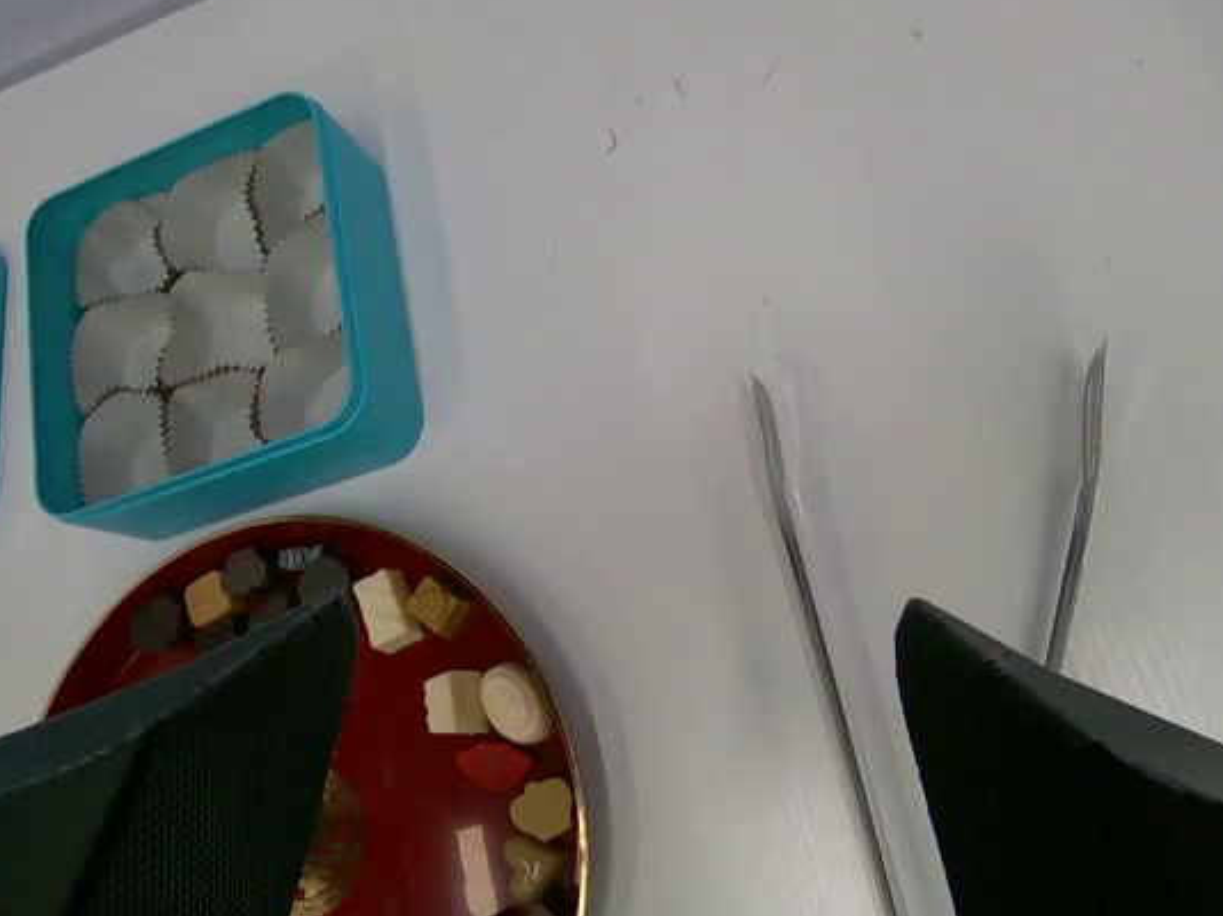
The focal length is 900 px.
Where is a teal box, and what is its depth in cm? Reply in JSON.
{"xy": [376, 431], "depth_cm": 41.7}
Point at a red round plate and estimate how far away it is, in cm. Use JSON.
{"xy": [401, 869], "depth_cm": 39.9}
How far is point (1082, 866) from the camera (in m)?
0.089
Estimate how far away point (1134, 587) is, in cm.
34.4
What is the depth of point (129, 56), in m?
0.563
